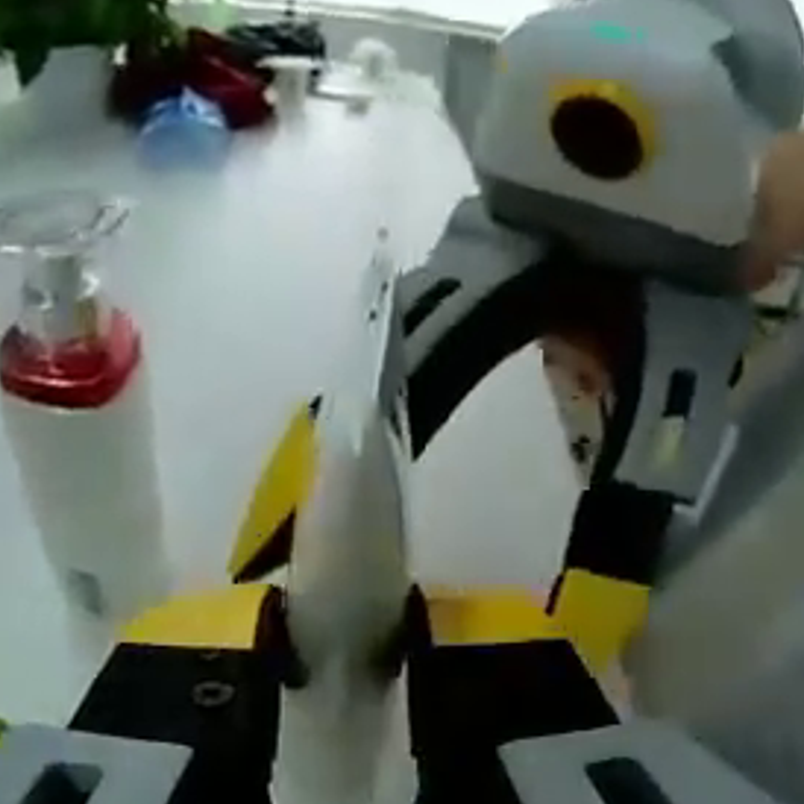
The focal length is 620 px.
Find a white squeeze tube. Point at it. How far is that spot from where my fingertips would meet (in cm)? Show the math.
Where the fingertips would meet: pixel (308, 560), depth ≈ 12.4 cm
White squeeze tube: pixel (350, 573), depth ≈ 9.2 cm
Forward = object depth - fingertip depth = 9.2 - 12.4 = -3.2 cm
Right of the fingertips ≈ 0.7 cm
Down from the fingertips ≈ -1.1 cm
Straight-line distance = √(forward² + right² + down²) = √((-3.2)² + 0.7² + (-1.1)²) = 3.5 cm
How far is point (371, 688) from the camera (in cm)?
9.7
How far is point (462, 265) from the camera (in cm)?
17.3
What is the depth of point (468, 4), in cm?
197.3
